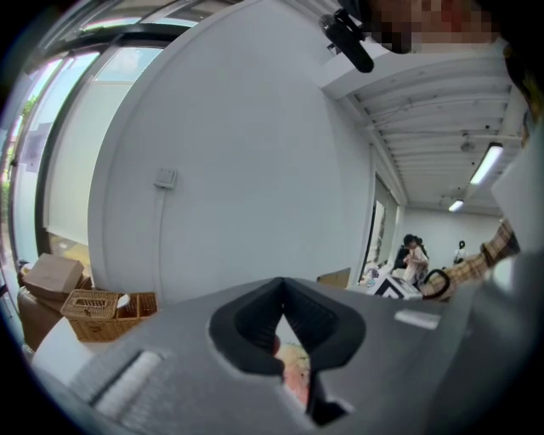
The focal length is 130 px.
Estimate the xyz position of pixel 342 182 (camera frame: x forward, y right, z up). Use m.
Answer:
(1.077, 0.607, 0.314)

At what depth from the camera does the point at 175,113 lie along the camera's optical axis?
0.396 m

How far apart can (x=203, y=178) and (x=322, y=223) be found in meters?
0.858

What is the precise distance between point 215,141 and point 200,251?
52.3cm

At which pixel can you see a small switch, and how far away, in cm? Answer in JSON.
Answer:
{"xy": [166, 178], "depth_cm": 41.7}

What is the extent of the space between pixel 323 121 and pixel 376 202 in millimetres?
2233

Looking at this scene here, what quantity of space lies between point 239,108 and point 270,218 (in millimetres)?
633

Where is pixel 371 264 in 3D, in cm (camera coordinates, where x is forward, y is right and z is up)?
(285.0, 258.1, -130.2)

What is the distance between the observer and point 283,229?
0.774 meters

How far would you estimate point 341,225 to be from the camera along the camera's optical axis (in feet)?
3.734

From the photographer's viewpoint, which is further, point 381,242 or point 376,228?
point 381,242

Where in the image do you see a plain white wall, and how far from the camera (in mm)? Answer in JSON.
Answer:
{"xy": [254, 153], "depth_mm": 626}

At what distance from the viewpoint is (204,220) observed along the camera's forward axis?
537mm

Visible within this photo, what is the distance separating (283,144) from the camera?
71.0 cm

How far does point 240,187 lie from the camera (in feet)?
2.002

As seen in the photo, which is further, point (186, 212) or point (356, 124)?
point (356, 124)

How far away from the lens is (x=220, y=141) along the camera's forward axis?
20.84 inches

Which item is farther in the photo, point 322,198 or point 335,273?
point 335,273

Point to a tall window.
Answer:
[60, 144]

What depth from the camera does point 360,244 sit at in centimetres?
149.1
